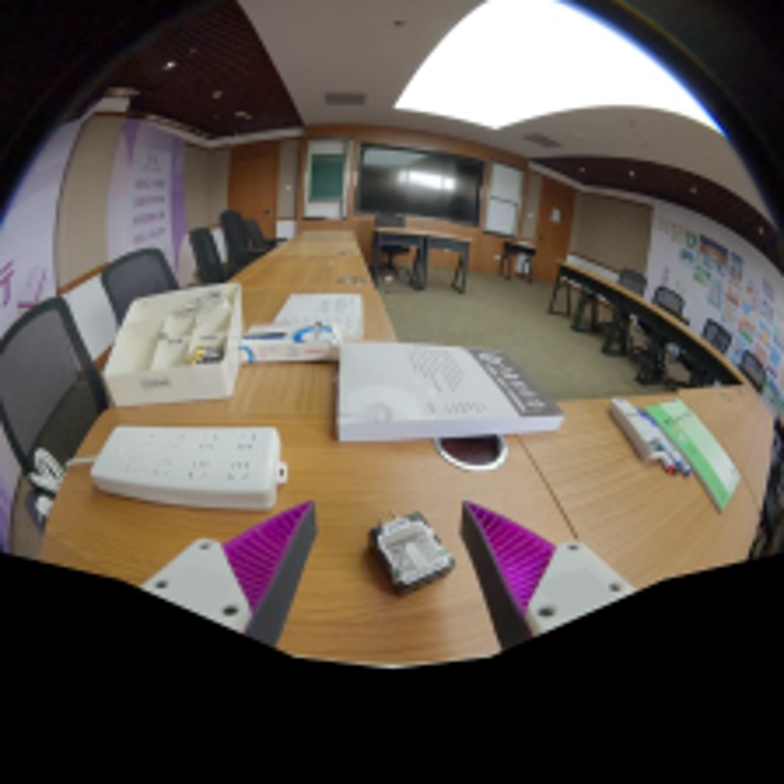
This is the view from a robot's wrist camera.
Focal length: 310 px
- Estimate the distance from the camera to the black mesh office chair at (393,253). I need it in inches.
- 162.4 inches
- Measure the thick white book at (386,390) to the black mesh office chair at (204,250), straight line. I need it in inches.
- 66.5 inches
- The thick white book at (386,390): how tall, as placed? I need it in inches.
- 1.0 inches
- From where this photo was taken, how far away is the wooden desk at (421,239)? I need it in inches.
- 135.1 inches
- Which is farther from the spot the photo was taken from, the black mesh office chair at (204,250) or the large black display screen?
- the large black display screen
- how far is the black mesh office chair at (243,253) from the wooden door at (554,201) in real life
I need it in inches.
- 252.0 inches
